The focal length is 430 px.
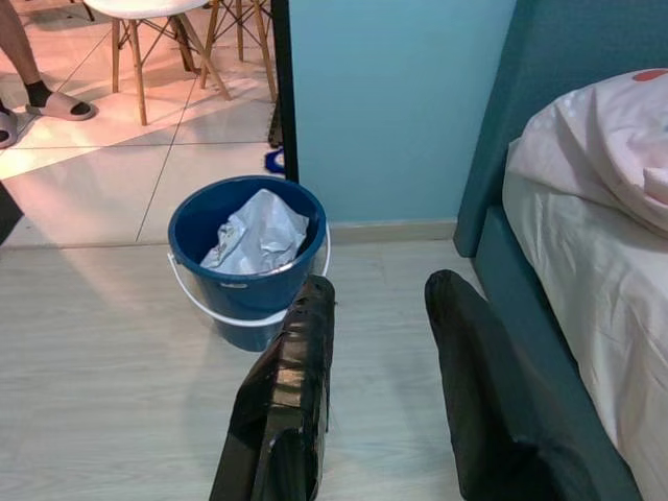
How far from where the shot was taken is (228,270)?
0.905 meters

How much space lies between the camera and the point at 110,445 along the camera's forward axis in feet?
2.745

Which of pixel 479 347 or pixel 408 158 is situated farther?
pixel 408 158

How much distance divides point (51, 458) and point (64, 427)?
0.186ft

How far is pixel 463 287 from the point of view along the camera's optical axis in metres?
0.091

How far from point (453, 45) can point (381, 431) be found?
766 millimetres

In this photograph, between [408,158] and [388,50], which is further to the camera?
[408,158]

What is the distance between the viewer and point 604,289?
625 millimetres

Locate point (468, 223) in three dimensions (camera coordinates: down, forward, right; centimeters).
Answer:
(-7.8, 111.1, 33.7)

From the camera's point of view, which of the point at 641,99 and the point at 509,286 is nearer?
the point at 641,99

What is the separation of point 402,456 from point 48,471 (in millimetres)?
656

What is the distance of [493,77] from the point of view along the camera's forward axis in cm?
88.1

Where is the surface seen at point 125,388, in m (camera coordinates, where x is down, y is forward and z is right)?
(0.281, 0.909, -0.441)

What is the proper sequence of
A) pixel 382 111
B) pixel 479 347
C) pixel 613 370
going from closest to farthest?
pixel 479 347 → pixel 613 370 → pixel 382 111

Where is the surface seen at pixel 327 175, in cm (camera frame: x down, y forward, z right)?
(-18.7, 103.3, -2.2)

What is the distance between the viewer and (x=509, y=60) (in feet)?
2.754

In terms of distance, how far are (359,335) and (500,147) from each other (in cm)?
51.9

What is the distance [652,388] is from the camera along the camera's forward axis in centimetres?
54.5

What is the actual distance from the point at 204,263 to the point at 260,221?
0.146 metres

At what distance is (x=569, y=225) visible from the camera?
706mm

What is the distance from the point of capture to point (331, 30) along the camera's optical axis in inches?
31.56

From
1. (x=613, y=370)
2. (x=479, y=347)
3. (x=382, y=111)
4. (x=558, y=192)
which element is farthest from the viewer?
(x=382, y=111)

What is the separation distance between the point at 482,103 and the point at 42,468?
1117 mm
